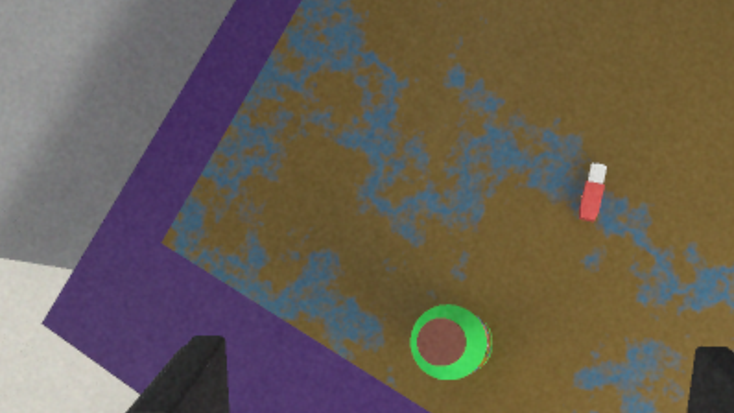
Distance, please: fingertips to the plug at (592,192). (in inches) 16.9 in.
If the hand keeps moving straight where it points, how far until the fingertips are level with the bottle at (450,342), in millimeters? 279 mm.
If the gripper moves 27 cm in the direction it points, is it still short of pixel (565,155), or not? Yes.
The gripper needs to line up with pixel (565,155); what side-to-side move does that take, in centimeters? Right by 10.9 cm.
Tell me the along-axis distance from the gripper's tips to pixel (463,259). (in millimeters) 419 mm.
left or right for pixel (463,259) Right.
